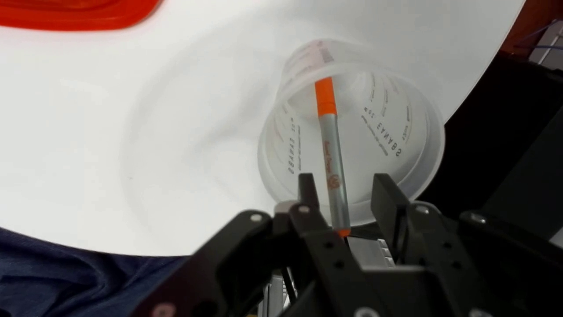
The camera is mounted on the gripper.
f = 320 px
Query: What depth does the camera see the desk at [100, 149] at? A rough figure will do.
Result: About 28 centimetres.
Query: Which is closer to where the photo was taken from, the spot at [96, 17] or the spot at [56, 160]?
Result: The spot at [96, 17].
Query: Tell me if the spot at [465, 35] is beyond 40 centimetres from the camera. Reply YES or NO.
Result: NO.
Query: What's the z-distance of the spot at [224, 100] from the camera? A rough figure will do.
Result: About 26 centimetres.
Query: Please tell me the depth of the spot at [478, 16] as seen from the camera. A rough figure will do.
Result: About 23 centimetres.
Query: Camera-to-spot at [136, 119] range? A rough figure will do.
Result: About 27 centimetres.
